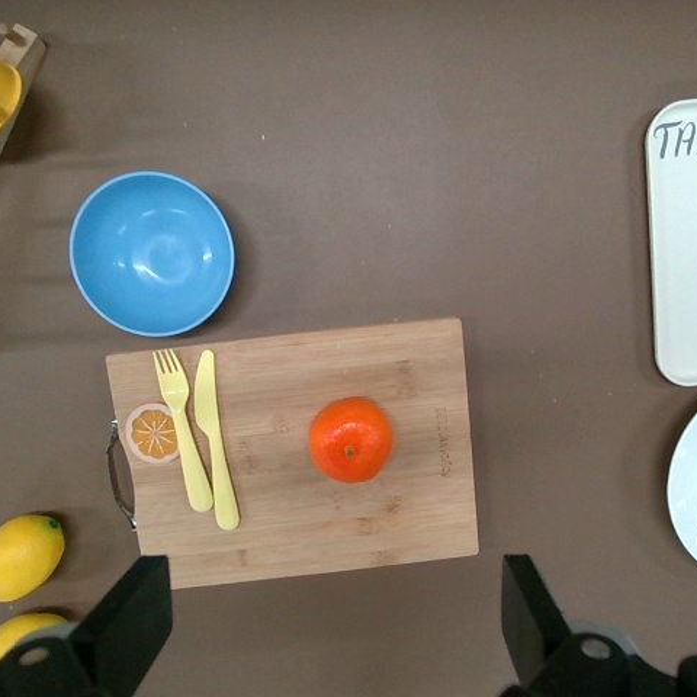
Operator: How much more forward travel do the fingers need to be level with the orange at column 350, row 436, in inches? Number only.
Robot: 12.1
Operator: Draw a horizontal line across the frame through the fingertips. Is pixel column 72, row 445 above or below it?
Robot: Above
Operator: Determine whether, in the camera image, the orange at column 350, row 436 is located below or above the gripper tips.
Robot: Above
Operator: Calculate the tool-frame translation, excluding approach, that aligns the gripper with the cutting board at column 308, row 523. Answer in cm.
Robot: 5.3 to the left and 13.4 down
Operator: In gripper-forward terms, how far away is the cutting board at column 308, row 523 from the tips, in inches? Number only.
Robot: 14.6
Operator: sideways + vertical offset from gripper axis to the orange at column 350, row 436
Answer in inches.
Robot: 0.4 to the left and 1.3 down
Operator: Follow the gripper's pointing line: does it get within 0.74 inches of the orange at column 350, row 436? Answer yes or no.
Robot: No
